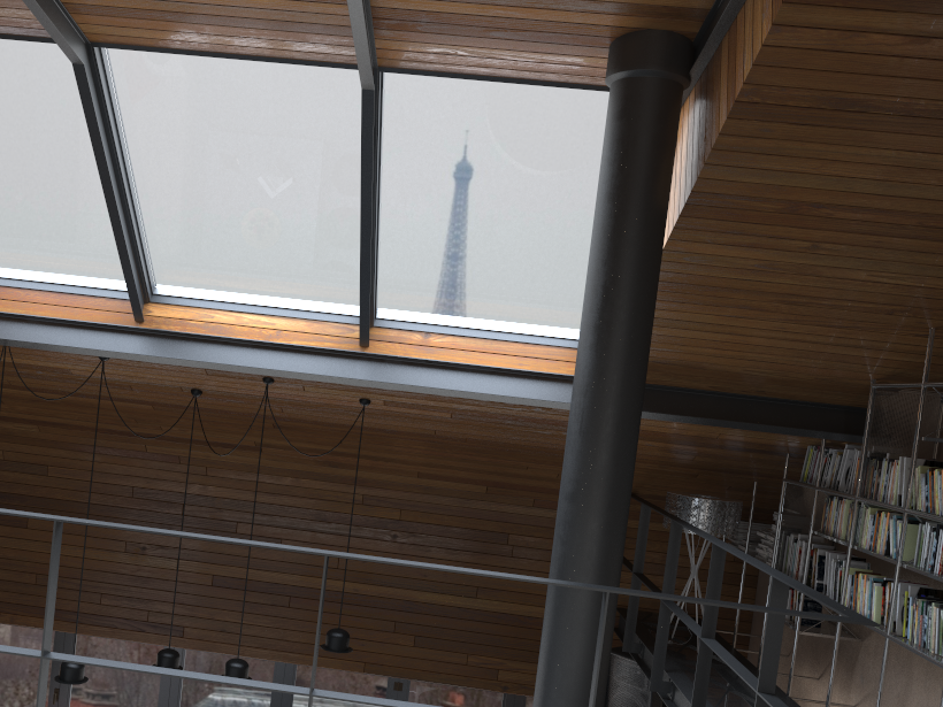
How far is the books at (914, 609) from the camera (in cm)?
467.0
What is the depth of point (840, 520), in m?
5.52
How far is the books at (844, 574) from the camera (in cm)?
547.8
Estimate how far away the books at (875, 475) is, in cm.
522.5
